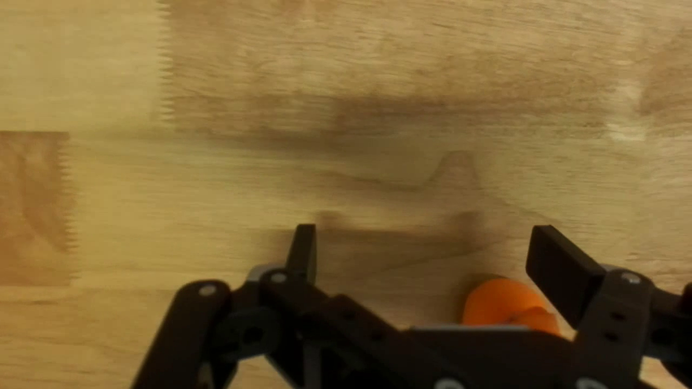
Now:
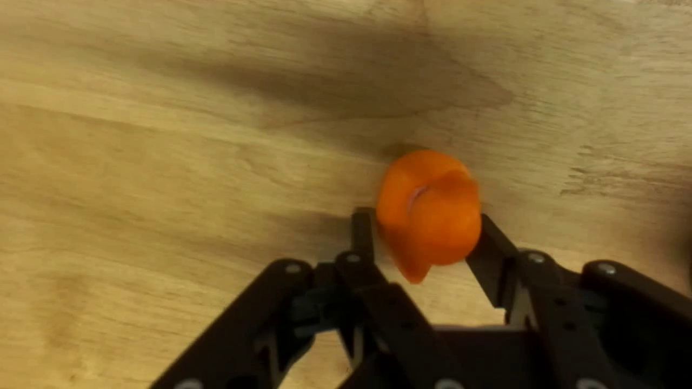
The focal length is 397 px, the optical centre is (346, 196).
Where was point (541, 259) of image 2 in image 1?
on the gripper
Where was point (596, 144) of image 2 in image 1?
[640, 250]
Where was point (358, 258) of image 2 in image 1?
on the gripper
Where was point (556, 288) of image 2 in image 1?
on the gripper
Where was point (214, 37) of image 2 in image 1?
[310, 215]
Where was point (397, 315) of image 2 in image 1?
on the gripper
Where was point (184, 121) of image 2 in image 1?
hidden
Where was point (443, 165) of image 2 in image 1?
[517, 296]
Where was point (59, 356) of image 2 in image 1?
out of view
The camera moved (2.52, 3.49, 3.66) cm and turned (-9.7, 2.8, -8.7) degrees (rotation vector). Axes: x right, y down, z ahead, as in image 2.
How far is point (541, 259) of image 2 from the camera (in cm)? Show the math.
Match in image 1: it moves with the camera, so can't triangulate
Depth by eye ≈ 12.4 cm
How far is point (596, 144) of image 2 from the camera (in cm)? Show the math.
Match in image 1: (640, 250)
Lens distortion: small
With the camera's turn undone = (640, 250) rotated by (9.7, -2.8, 8.7) degrees = (600, 222)
Parallax in y = 222 - 144 = 78 px
Pixels from centre = 222 - 196 = 26 px
Depth = (focal length * move down - pixels from centre * move ahead) / parallax = (397 * 3.49 - 26 * 3.66) / 78 = (1385.53 - 95.16) / 78 = 1290.37 / 78 = 16.5 cm
